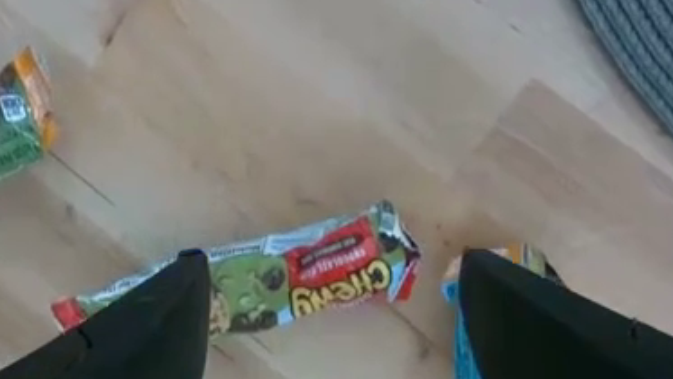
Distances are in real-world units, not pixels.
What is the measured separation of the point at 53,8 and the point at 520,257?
0.594ft

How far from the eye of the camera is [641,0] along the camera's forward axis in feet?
0.59

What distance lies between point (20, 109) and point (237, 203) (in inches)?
3.12

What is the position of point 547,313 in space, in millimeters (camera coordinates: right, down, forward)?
(28, 16, 81)

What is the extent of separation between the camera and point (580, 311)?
0.08 metres

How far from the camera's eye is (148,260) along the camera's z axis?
213 millimetres

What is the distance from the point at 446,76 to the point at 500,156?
0.101 feet

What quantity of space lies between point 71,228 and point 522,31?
172 mm

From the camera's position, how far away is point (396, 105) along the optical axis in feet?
0.64

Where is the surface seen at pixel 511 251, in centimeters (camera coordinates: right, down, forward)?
(5.5, 2.0, 19.3)

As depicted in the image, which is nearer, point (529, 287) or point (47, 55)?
point (529, 287)

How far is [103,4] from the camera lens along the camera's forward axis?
201 mm

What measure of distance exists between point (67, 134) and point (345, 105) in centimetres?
10.3

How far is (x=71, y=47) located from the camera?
0.20 m

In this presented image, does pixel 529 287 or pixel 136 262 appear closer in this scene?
pixel 529 287

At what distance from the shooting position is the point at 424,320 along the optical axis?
0.20 meters

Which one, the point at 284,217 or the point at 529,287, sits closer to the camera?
the point at 529,287

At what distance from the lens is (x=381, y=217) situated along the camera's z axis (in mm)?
180

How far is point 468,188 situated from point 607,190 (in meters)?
0.04

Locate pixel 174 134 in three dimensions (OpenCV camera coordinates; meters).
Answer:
(-0.058, -0.019, 0.205)

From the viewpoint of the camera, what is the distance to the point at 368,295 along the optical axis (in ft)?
0.61
